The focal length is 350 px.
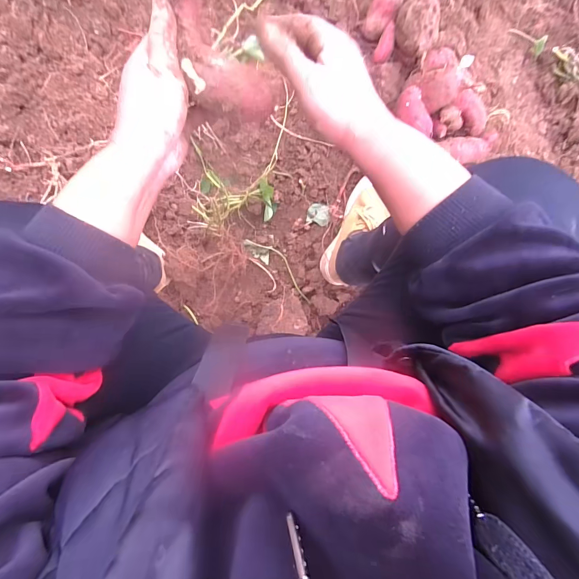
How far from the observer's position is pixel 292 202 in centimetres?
76.0

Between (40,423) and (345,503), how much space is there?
0.616 ft

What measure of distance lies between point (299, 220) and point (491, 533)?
0.69m

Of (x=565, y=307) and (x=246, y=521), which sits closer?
(x=246, y=521)

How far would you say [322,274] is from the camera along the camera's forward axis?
759 mm

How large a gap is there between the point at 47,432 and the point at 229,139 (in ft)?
2.25

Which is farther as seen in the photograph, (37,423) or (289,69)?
(289,69)

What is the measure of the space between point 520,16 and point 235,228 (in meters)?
0.89

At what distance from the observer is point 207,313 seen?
2.437ft

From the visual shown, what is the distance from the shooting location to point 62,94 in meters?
0.63

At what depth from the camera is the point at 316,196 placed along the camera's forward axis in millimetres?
770

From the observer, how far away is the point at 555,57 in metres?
0.83

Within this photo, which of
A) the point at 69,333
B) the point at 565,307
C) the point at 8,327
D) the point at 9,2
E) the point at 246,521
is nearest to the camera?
the point at 246,521

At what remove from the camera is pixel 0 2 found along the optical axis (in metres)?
0.59

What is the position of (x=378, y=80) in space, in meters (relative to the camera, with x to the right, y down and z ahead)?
(0.175, -0.419, 0.685)

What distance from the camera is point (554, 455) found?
12.5 cm

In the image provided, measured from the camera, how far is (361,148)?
0.27 metres

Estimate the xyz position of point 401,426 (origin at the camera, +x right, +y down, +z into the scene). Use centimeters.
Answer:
(4.2, 5.2, 13.8)

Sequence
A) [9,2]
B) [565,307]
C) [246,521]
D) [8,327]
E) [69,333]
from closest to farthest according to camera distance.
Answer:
[246,521]
[8,327]
[69,333]
[565,307]
[9,2]

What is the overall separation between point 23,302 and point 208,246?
21.89 inches

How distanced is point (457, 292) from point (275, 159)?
0.55 m

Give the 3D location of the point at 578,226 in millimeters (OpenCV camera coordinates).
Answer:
(252, -57, 321)
